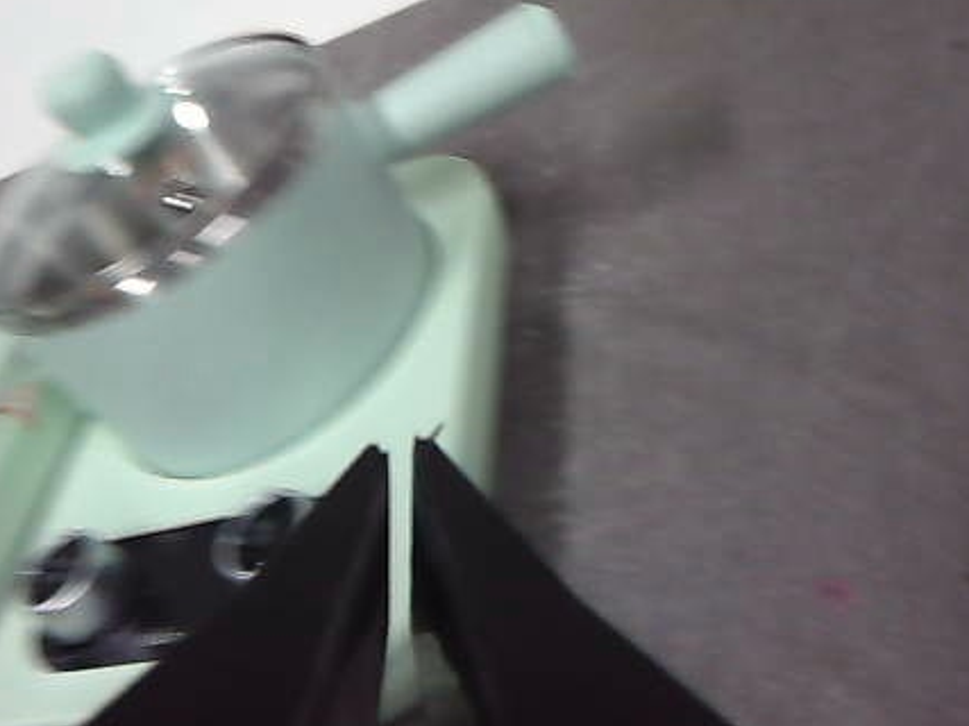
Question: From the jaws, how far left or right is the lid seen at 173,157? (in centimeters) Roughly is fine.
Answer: My estimate is 8cm left.

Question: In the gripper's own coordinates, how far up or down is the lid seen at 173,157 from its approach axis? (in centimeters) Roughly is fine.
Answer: You'd move 3cm down.

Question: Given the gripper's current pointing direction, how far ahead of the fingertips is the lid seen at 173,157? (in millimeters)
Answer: 234mm forward.

